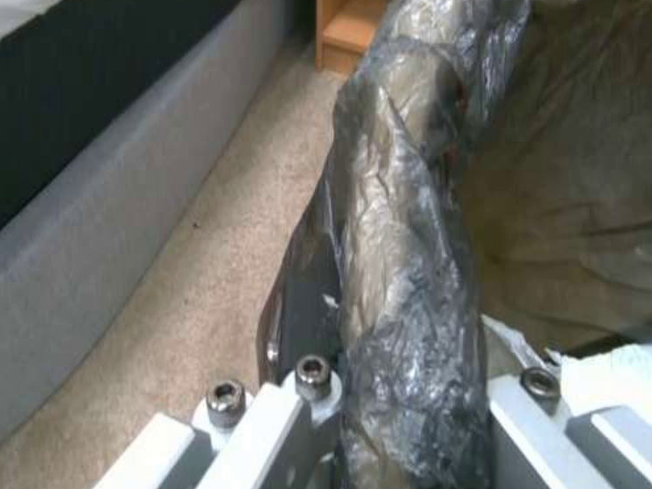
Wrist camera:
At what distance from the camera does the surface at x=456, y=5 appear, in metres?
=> I'd estimate 0.131 m.
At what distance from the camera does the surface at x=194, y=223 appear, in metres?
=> I'd estimate 0.730 m.
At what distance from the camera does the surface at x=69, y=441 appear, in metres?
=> I'd estimate 0.522 m.
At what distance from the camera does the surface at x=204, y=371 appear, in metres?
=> I'd estimate 0.582 m.
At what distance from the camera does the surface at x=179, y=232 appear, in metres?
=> I'd estimate 0.716 m.
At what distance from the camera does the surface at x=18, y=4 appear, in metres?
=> I'd estimate 0.374 m.
